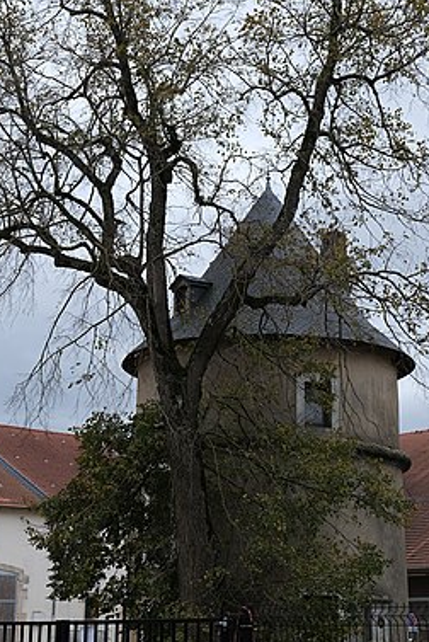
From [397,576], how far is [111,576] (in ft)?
24.7

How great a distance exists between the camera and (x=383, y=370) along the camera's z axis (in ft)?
90.8

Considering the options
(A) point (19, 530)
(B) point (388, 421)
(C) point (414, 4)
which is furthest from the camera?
(A) point (19, 530)

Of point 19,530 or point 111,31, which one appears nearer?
point 111,31

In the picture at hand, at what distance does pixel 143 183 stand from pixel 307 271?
349 centimetres

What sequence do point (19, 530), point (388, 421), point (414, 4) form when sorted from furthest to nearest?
point (19, 530)
point (388, 421)
point (414, 4)

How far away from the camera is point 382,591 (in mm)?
26429

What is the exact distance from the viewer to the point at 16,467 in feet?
152

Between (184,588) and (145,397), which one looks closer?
(184,588)

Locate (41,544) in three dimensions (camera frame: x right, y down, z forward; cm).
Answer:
(-320, 413, 2273)

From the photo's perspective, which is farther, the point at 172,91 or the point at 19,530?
the point at 19,530

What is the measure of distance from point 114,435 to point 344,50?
8.39 m

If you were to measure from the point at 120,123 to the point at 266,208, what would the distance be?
28.9ft

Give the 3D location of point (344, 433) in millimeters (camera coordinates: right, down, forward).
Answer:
(2815, 2428, 26497)

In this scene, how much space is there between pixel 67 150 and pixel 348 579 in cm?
886

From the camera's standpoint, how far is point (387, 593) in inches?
1050

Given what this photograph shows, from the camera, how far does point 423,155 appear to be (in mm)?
20025

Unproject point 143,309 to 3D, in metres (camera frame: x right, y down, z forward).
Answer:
(-1.23, -0.21, 21.39)

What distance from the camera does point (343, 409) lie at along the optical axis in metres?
26.3

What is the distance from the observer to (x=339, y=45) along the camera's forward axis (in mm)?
20534

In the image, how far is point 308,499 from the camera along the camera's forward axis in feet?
74.5

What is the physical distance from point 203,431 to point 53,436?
29.2 m

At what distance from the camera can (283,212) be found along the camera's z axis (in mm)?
20883
